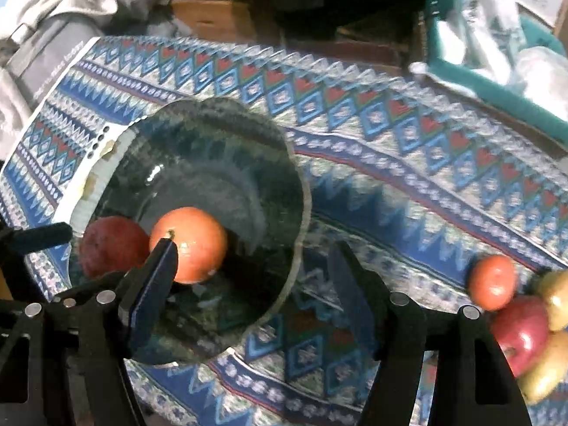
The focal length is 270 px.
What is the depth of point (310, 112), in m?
0.265
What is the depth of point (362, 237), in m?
0.192
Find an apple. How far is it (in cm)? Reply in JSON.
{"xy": [113, 248], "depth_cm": 20.0}
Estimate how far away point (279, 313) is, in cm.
17.9
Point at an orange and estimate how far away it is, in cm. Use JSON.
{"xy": [189, 244], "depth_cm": 18.8}
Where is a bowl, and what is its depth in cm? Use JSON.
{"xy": [285, 164], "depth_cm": 19.7}
